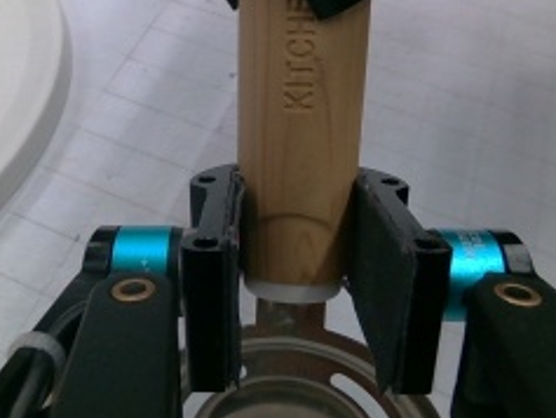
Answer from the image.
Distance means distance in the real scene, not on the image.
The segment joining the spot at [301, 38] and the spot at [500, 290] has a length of five centimetres.
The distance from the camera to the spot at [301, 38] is eight centimetres.
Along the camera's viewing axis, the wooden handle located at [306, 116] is nine centimetres out.
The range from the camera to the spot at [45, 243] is sixteen centimetres.
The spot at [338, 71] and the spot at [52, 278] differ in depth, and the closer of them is the spot at [338, 71].
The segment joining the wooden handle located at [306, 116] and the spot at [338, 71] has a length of one centimetre.
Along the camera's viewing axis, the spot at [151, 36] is twenty-one centimetres out.
